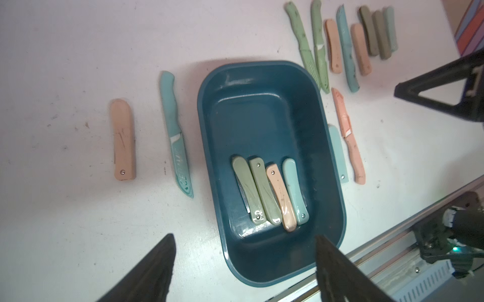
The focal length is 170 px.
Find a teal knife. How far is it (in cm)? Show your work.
Location: (169, 102)
Edge pixels: (165, 71), (184, 193)
Apparent size = sqrt((184 - 165)**2 + (193 - 71)**2) = 123 px
True size ~ 16.2 cm
Distance = focal length * true size / apparent size = 170 * 16.2 / 123 = 22.4 cm
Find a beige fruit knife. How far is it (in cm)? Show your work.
Location: (345, 124)
Edge pixels: (335, 88), (362, 184)
Apparent size = sqrt((362 - 335)**2 + (184 - 88)**2) = 100 px
True size ~ 16.8 cm
Distance = focal length * true size / apparent size = 170 * 16.8 / 100 = 28.6 cm
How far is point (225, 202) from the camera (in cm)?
24.2
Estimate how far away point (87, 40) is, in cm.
22.5
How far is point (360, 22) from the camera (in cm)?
34.8
